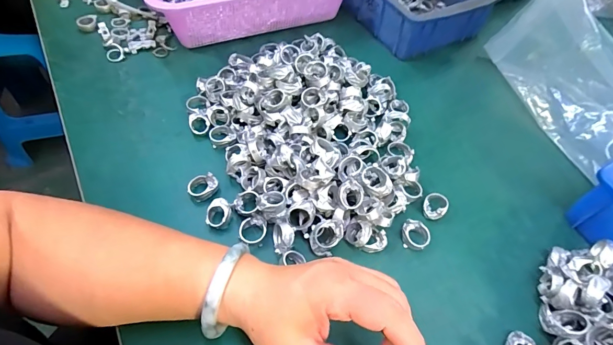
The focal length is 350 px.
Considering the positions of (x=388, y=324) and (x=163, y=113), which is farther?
(x=163, y=113)

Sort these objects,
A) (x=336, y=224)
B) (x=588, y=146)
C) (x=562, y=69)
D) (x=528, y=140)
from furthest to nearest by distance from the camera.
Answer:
(x=562, y=69), (x=528, y=140), (x=588, y=146), (x=336, y=224)

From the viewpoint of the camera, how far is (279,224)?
323 mm

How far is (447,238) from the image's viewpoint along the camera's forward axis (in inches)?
13.61

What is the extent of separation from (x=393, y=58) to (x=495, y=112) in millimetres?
160

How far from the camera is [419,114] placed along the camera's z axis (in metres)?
0.446

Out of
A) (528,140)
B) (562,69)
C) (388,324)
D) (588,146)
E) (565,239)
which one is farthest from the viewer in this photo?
(562,69)

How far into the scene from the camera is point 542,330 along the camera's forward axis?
0.298m

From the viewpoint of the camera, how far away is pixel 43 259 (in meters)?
0.250

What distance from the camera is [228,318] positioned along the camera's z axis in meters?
0.236

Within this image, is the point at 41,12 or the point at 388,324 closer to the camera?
the point at 388,324

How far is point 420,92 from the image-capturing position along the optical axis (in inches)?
18.84

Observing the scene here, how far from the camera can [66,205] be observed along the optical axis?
0.912 ft

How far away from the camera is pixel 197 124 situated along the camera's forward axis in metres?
0.409

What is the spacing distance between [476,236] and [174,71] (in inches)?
16.22

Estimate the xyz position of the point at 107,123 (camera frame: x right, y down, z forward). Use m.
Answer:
(-0.232, -0.057, 0.410)

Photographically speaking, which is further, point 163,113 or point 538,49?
point 538,49

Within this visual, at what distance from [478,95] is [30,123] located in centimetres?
124.5

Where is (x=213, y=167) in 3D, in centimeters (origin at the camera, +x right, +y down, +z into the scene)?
(-9.9, -0.6, 37.6)

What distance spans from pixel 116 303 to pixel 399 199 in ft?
0.850

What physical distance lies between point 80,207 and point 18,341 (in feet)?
0.341

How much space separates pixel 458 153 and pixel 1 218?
433 millimetres

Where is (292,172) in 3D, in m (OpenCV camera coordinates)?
(-0.015, 0.000, 0.356)
